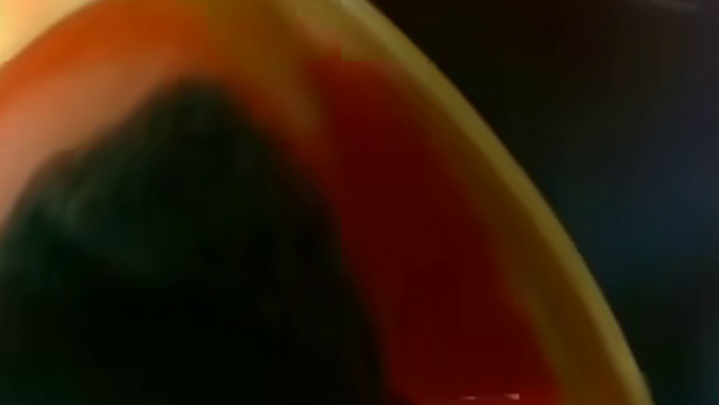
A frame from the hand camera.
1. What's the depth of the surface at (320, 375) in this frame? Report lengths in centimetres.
~9.4 cm.
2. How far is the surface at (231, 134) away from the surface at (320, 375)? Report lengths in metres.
~0.027 m.
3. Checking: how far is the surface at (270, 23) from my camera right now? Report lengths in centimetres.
~9.5 cm.
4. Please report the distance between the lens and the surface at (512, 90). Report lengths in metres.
~0.093 m.
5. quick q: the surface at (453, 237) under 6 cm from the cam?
No.
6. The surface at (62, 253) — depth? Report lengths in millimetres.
~101 mm.
